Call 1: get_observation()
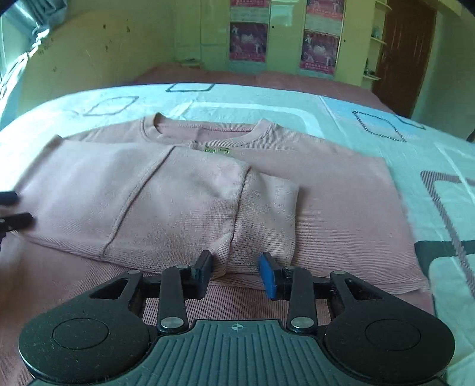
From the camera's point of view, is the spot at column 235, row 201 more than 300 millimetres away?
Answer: no
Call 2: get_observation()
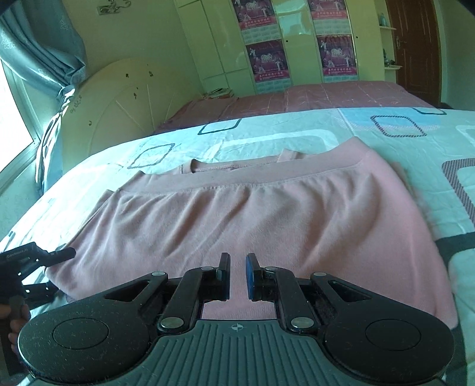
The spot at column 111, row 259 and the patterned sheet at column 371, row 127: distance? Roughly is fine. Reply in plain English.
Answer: Approximately 484 millimetres.
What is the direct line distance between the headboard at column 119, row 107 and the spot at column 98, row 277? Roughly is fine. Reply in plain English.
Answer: My estimate is 1268 millimetres.
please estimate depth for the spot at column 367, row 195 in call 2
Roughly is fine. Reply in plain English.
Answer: 233 millimetres or so.
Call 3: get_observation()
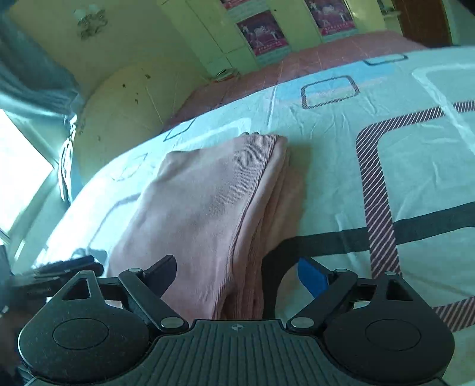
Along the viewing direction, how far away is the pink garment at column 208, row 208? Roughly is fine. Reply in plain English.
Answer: I'd estimate 239 millimetres.
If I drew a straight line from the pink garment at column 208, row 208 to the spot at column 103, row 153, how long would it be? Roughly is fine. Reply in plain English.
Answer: Roughly 1249 millimetres.
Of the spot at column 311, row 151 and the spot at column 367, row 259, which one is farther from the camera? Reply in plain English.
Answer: I'd go with the spot at column 311, row 151.
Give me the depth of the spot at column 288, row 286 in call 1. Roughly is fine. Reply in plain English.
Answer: Estimated at 89 millimetres.
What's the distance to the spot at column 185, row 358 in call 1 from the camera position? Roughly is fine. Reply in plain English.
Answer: 43 millimetres or so.
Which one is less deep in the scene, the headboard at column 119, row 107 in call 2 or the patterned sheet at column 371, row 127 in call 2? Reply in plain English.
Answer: Should be the patterned sheet.
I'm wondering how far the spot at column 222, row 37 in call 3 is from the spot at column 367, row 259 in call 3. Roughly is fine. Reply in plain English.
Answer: approx 2544 millimetres
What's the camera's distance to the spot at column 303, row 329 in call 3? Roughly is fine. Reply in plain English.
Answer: I'd say 54 millimetres.
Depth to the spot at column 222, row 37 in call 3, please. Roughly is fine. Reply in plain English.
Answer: It's 1873 millimetres away.
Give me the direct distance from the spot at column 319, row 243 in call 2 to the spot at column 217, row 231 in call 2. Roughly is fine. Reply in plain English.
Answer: It comes to 110 millimetres.
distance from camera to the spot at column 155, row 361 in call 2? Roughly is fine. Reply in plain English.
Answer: Close to 40 millimetres.
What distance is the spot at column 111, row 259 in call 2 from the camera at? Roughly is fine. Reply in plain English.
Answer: About 245 millimetres from the camera.
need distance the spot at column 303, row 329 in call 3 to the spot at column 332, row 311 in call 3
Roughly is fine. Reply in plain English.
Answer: Straight line: 15 millimetres.
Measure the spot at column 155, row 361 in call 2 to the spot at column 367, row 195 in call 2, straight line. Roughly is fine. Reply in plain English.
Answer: I'd say 262 millimetres.
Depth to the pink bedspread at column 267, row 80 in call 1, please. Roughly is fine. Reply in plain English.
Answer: Estimated at 1325 millimetres.
